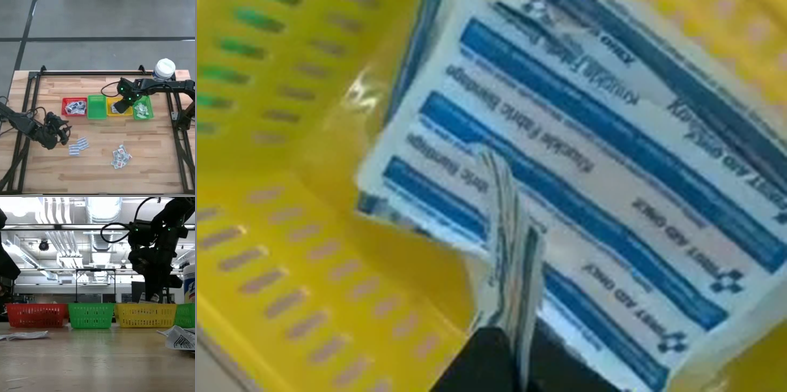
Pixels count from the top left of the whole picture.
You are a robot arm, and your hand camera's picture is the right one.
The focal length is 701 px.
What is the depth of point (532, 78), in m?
0.146
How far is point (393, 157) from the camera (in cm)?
16.0
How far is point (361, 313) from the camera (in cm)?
16.6
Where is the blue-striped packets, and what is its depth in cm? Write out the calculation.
Location: (635, 187)
Endpoints: (413, 35), (775, 324)
Size in the image = √((775 - 413)² + (324 - 35)²) = 463 px
Actual size ≈ 9.9 cm
Distance = focal length × actual size / size in the image = 701 × 9.9 / 463 = 15.0 cm
